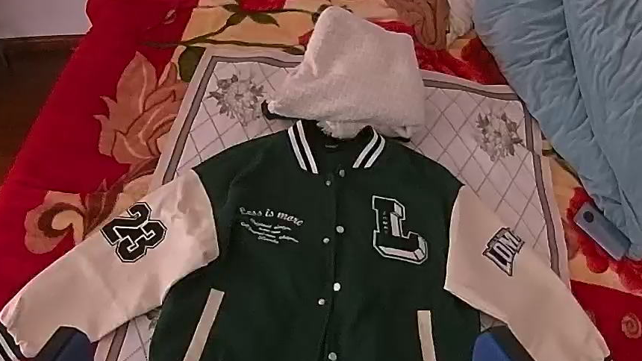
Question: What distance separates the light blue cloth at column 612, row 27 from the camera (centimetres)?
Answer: 82.2 cm or so.

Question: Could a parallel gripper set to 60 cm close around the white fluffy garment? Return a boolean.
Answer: True

